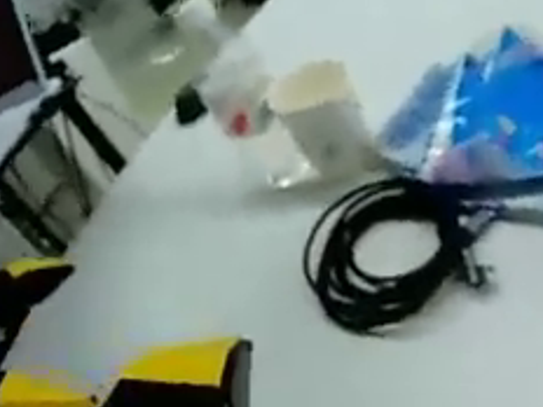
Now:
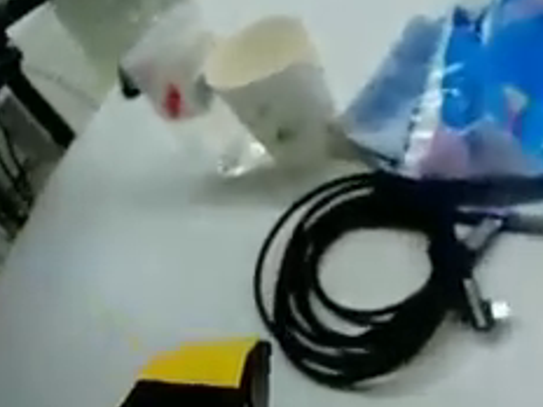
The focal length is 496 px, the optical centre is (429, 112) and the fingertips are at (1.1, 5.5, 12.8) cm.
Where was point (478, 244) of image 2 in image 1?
[475, 228]
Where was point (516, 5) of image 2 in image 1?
[511, 53]
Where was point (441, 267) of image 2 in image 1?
[446, 245]
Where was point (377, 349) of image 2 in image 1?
[394, 304]
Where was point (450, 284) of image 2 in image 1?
[453, 256]
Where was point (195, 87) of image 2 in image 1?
[258, 111]
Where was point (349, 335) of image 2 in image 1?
[374, 294]
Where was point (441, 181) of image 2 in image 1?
[447, 184]
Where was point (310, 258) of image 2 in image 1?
[347, 241]
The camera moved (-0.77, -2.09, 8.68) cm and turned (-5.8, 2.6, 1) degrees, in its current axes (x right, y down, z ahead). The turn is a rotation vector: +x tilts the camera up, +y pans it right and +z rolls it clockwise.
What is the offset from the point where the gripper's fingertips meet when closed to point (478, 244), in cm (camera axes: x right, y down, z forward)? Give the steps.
Same point in image 1: (475, 228)
Lens distortion: small
With the camera's turn undone = (475, 228) rotated by (5.8, -2.6, -1) degrees = (453, 175)
Disparity in y = 175 - 244 = -69 px
Pixels from centre = 175 - 112 = 63 px
Depth = (focal length * move down - pixels from centre * move ahead) / disparity = (496 * (-2.09) - 63 * 8.68) / (-69) = (-1036.64 - 546.84) / (-69) = -1583.48 / (-69) = 22.9 cm
Right of the camera ≈ 2.3 cm
Down from the camera ≈ 6.3 cm
From the fingertips = (right, down, depth) - fingertips = (2.3, 6.3, 22.9) - (1.1, 5.5, 12.8) = (1.2, 0.8, 10.1) cm
Is that point where the fingertips would close? no
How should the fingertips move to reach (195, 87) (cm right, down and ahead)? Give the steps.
Same point in image 1: (258, 111)
Lens distortion: too large to triangulate
Estimated depth ≈ 28.0 cm
Right of the camera ≈ -14.4 cm
Down from the camera ≈ -1.5 cm
From the fingertips = (right, down, depth) - fingertips = (-14.4, -1.5, 28.0) - (1.1, 5.5, 12.8) = (-15.5, -7.0, 15.2) cm
Is that point where the fingertips would close? no
